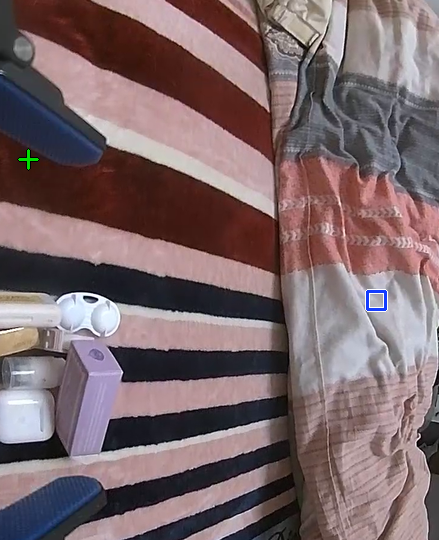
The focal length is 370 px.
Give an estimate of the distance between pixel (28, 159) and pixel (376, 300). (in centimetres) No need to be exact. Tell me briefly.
Going straight from pixel (28, 159) to pixel (376, 300) covers 44 cm.
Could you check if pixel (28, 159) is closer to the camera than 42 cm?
yes
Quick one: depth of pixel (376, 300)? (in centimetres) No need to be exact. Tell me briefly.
Pixel (376, 300) is at a depth of 47 cm.
